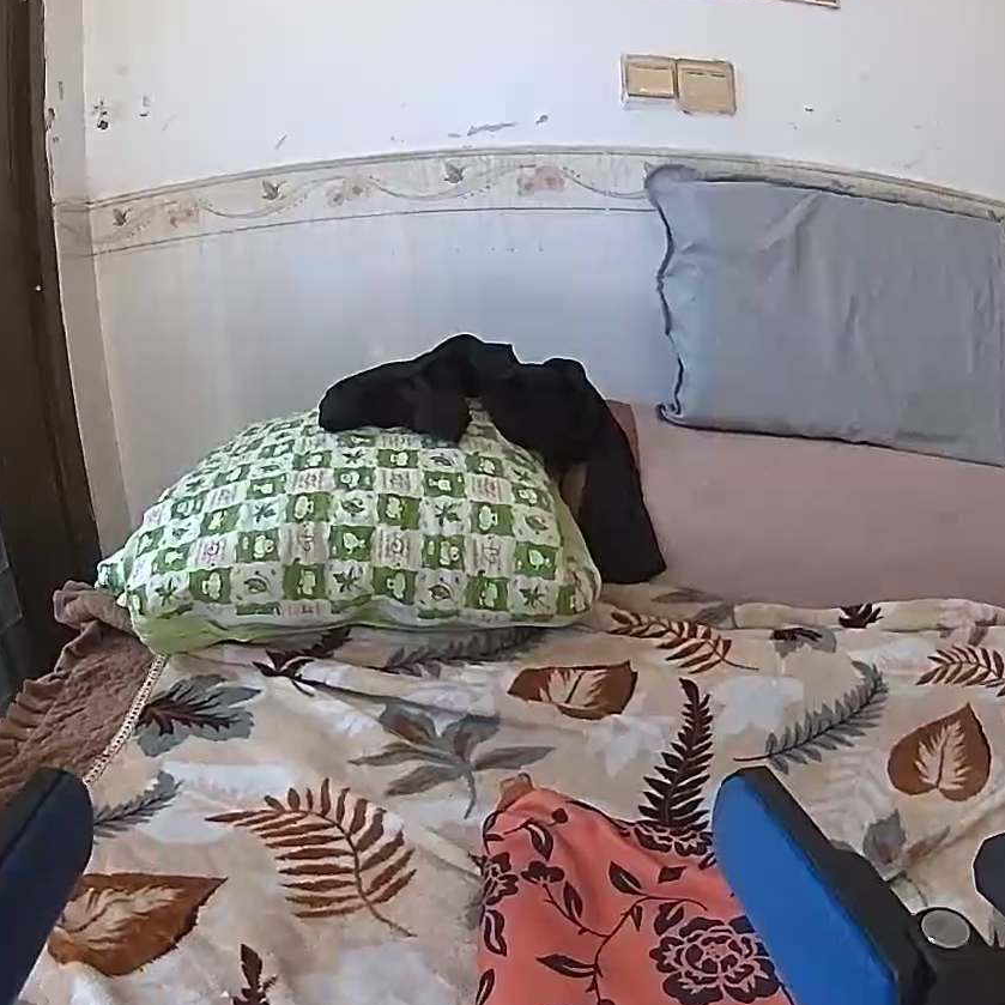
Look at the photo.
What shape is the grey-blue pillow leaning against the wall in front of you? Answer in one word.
Rectangular

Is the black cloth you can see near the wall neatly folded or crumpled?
The black cloth is crumpled.

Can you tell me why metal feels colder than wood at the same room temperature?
Metal conducts heat away from the skin faster than wood does.

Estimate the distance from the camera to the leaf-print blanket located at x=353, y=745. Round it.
66 centimetres.

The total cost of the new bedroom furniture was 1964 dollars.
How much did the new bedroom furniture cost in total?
1964 dollars

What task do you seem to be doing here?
I seem to be tidying up a bed, perhaps by picking up the clothes or fabric lying on it.

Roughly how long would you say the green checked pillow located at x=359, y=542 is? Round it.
50 centimetres.

